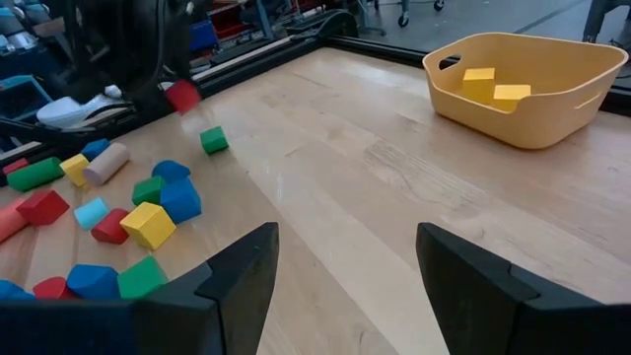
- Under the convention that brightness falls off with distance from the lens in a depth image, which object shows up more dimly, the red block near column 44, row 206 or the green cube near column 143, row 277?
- The red block
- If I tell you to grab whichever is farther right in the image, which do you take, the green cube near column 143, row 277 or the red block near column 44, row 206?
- The green cube
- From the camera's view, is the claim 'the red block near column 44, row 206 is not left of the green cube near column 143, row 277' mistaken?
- Yes
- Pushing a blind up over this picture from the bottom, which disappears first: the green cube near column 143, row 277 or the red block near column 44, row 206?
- The green cube
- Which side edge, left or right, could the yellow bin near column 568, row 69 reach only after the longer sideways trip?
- Left
